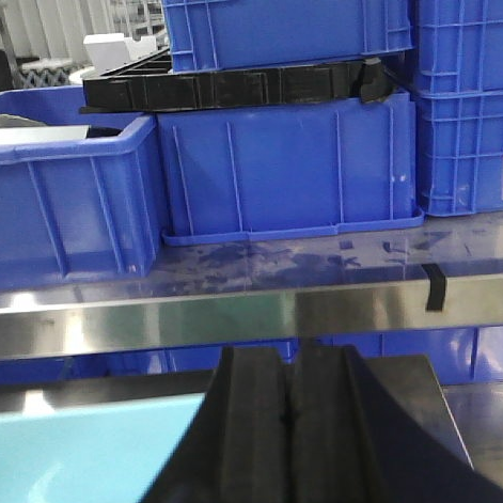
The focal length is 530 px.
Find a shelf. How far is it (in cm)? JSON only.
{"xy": [213, 314], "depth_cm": 55.7}
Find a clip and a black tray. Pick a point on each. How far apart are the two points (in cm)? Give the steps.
Clip: pixel (373, 82), depth: about 64.3 cm
Black tray: pixel (234, 84), depth: about 63.7 cm
Difference across the image: about 16.7 cm
Depth difference = 64.3 - 63.7 = 0.6 cm
Distance = sqrt(difference across the image^2 + depth difference^2) = sqrt(16.7^2 + 0.6^2) = 16.7 cm
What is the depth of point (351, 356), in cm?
11.1
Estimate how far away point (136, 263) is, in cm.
61.3
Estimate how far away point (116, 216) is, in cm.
58.8
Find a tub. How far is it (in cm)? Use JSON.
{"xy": [52, 465], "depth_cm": 42.2}
